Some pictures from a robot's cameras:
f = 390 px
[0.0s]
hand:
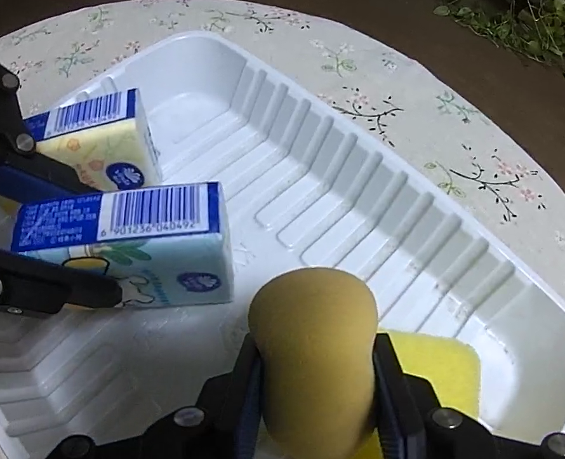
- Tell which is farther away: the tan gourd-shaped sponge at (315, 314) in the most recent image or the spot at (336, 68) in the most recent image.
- The spot at (336, 68) in the most recent image.
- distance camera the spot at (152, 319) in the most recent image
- Depth: 152 millimeters.
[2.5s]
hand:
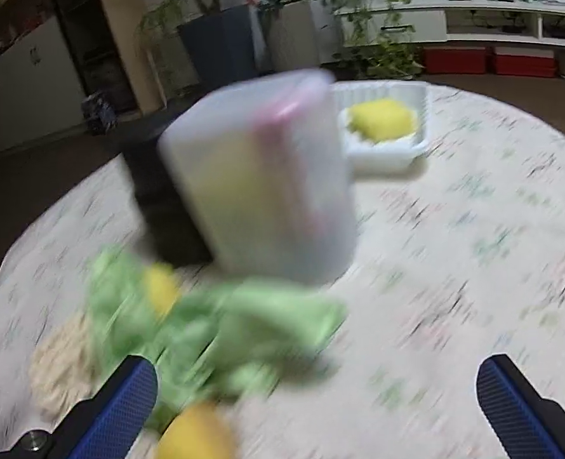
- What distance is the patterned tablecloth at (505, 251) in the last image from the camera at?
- 241 millimeters from the camera.
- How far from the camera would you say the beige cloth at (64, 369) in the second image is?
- About 219 millimeters.
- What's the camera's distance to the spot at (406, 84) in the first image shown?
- It's 234 millimeters away.
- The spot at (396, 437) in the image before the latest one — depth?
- It's 68 millimeters away.
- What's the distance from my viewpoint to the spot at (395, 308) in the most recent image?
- Roughly 232 millimeters.
